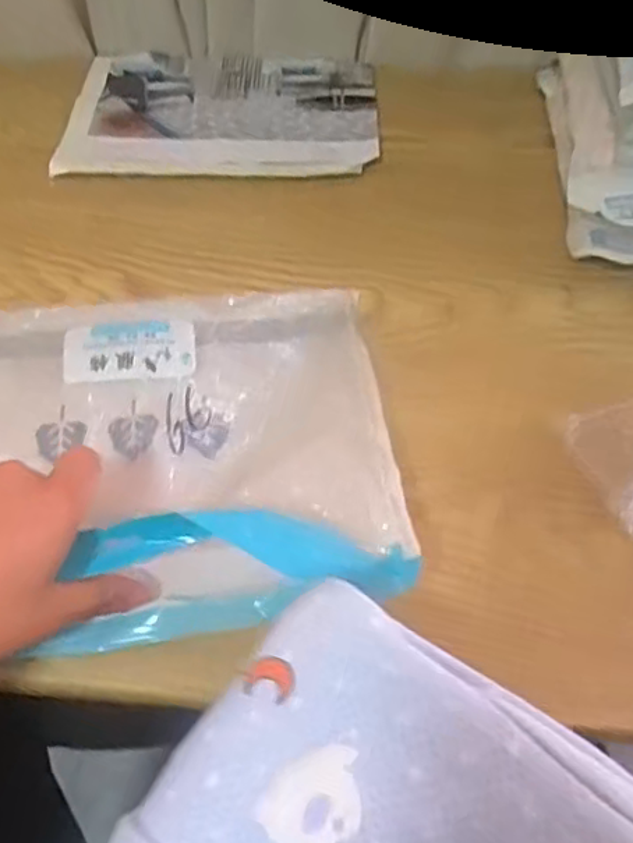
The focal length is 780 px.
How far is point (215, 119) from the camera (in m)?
0.679
